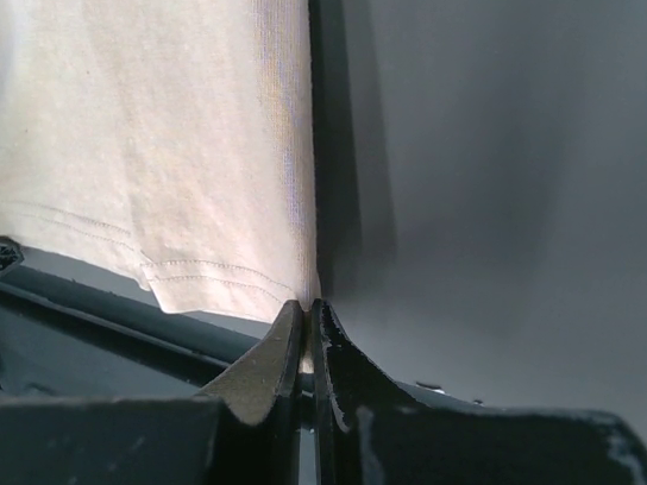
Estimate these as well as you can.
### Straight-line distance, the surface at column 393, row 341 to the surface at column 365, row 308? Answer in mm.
Roughly 15 mm.

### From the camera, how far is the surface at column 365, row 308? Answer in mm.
It's roughly 161 mm from the lens.

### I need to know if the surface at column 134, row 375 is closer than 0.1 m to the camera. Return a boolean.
false

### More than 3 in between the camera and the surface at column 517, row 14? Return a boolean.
true

